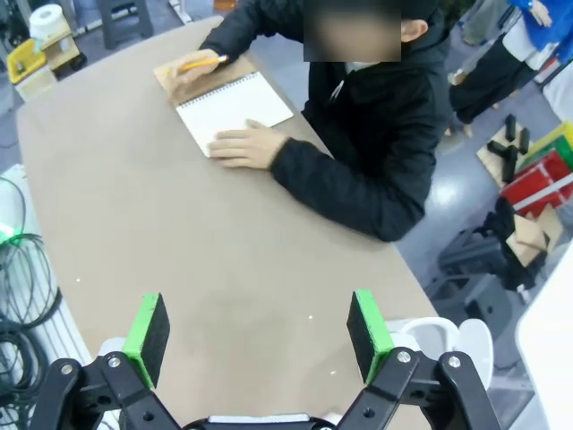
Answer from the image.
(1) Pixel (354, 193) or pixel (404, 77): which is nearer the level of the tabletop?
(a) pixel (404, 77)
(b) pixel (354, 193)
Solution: (b)
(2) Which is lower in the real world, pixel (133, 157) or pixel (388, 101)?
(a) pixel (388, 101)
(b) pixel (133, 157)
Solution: (b)
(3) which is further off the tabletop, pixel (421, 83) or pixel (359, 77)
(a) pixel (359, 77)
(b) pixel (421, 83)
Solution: (b)
